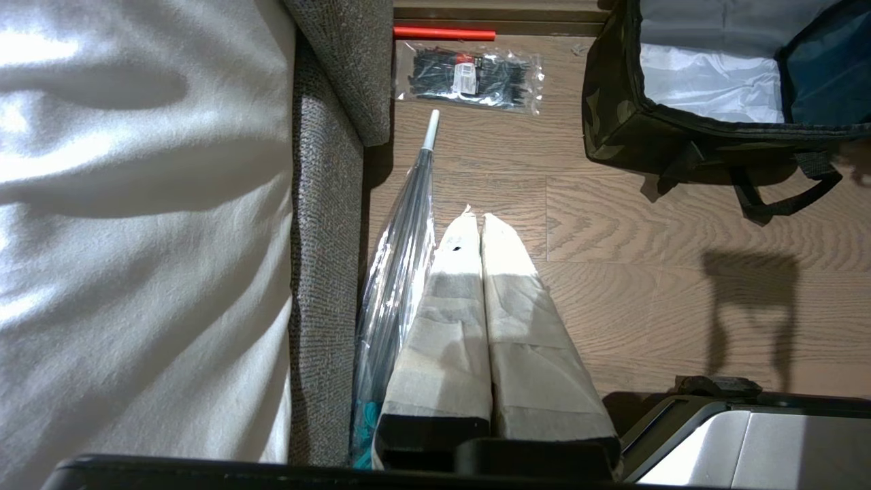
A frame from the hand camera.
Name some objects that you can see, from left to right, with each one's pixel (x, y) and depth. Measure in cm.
1. white blanket: [145, 150]; 16.9 cm
2. gray fabric sofa: [341, 94]; 40.7 cm
3. clear plastic umbrella: [392, 292]; 61.8 cm
4. red stick: [400, 32]; 70.1 cm
5. plastic bag of black parts: [494, 77]; 69.5 cm
6. camouflage cooler bag: [673, 90]; 67.9 cm

